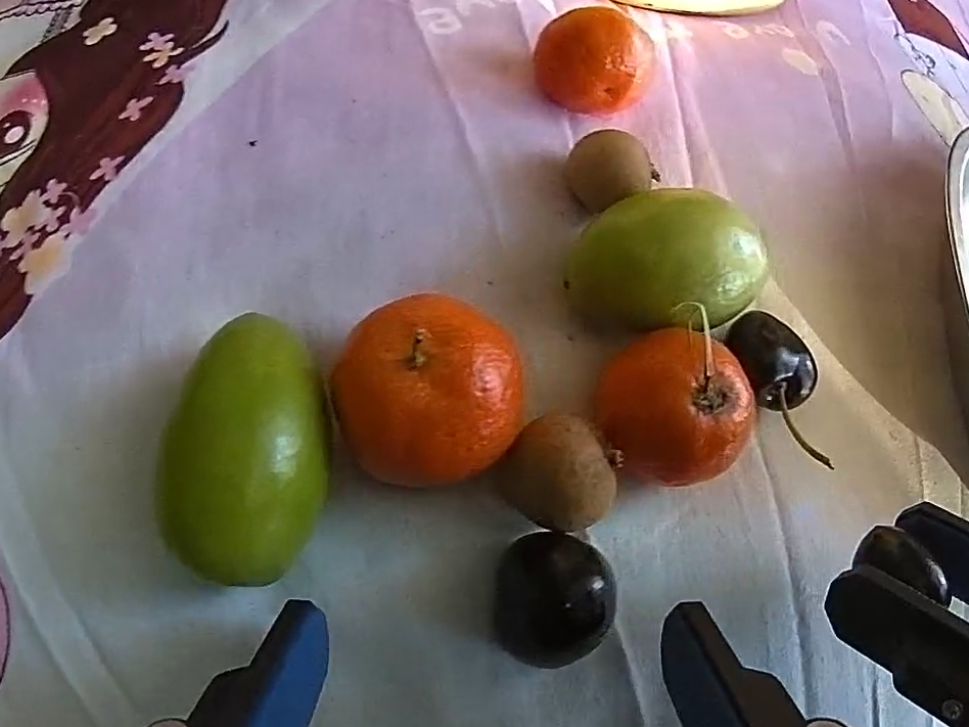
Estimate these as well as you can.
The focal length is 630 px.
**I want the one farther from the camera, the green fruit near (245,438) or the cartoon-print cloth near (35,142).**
the cartoon-print cloth

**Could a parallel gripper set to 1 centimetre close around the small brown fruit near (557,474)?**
no

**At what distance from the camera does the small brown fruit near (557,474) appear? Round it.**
13 centimetres

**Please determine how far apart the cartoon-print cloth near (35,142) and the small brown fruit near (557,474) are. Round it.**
19 centimetres

